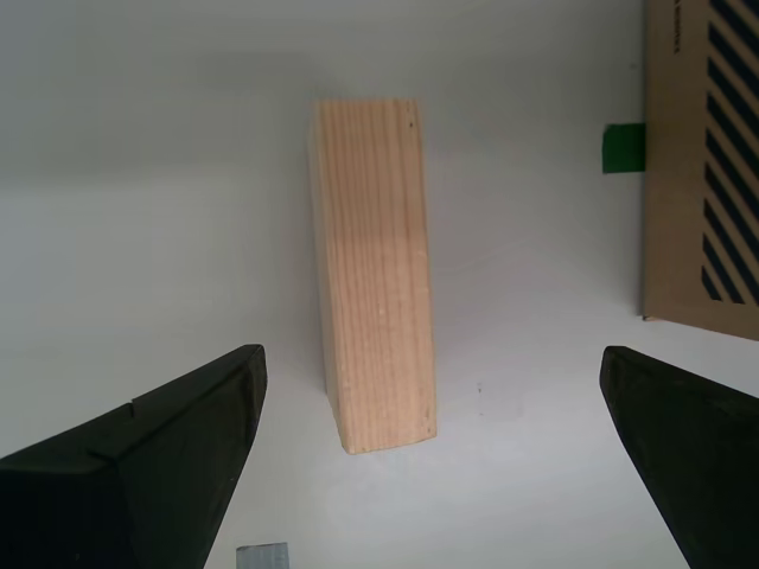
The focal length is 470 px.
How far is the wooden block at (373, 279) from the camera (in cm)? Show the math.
True size ≈ 12.3 cm
Opposite edges: (363, 101), (383, 448)
Size in the image = sqrt((383 - 363)^2 + (448 - 101)^2) = 348 px
Depth = focal length * true size / size in the image = 470 * 12.3 / 348 = 16.6 cm
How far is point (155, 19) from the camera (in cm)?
20.1
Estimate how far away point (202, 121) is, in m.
0.209
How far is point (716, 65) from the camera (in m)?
0.206
